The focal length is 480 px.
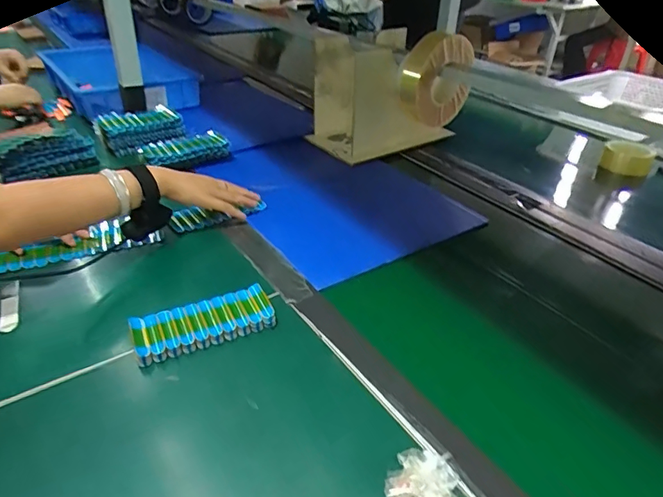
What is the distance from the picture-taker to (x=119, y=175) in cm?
61.2

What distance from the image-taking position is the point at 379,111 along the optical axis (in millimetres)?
967

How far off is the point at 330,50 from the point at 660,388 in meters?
0.832

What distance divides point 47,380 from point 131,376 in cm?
8.0

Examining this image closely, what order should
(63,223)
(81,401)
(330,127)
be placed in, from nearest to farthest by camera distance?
(81,401) → (63,223) → (330,127)

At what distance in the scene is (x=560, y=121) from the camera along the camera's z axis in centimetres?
129.1

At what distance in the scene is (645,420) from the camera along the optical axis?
675 millimetres

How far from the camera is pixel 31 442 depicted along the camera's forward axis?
44.4cm

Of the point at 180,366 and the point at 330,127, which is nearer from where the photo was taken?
the point at 180,366

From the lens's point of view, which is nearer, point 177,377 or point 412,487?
point 412,487

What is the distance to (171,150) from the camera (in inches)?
33.74

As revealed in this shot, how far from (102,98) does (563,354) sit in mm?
990

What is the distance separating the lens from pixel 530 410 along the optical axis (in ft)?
2.257

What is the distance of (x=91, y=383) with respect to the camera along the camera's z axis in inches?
19.48

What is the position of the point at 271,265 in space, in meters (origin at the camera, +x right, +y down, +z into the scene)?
(-0.082, 0.023, 0.663)

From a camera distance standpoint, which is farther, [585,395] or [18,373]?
[585,395]

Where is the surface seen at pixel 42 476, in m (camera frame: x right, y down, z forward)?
(-0.249, 0.197, 0.416)

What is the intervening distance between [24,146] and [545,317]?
886mm

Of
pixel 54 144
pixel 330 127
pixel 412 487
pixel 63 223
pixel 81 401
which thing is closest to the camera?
pixel 412 487

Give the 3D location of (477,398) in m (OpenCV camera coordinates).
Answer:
(0.206, 0.211, 0.679)

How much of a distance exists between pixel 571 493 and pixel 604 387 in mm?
157

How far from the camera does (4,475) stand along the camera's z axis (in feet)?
1.365

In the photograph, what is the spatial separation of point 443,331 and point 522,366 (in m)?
0.133
